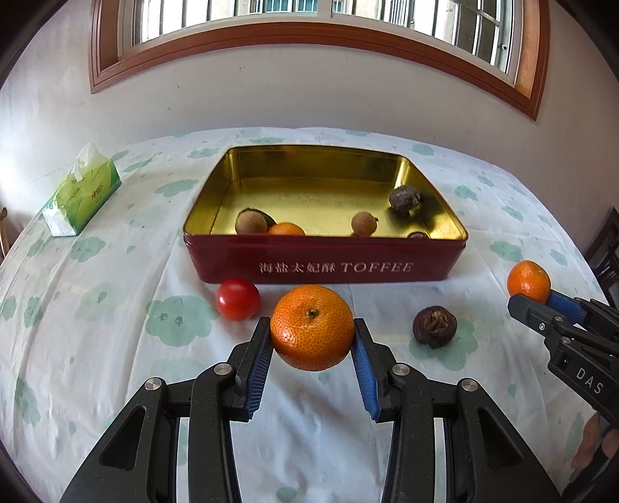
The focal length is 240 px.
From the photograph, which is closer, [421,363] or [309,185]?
[421,363]

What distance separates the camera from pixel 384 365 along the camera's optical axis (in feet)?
0.26

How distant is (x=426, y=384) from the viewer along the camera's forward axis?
67mm

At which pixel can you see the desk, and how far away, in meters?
(116, 348), 0.133 meters

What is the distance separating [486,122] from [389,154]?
0.60m

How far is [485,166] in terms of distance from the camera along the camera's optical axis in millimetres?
478

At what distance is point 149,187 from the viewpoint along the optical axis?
291 millimetres

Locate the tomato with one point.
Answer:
(237, 298)

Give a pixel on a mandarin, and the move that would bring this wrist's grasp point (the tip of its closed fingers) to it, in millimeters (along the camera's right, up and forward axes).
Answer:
(312, 327), offset (1, 7, -33)

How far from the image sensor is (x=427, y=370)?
0.476 feet

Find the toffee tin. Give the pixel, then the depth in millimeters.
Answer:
[325, 262], 175 millimeters

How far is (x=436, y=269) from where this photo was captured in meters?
0.19

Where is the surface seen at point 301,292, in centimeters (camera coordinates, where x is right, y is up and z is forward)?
(-0.4, -1.4, 11.0)

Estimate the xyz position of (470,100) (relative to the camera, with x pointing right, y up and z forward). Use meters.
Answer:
(0.484, 0.491, 0.474)

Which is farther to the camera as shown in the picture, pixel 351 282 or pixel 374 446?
pixel 351 282

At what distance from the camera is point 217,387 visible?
2.59 inches

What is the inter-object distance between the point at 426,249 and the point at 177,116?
2.401 feet

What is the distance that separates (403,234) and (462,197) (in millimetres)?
193

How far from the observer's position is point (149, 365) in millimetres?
131

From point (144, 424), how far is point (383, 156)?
34.1 centimetres
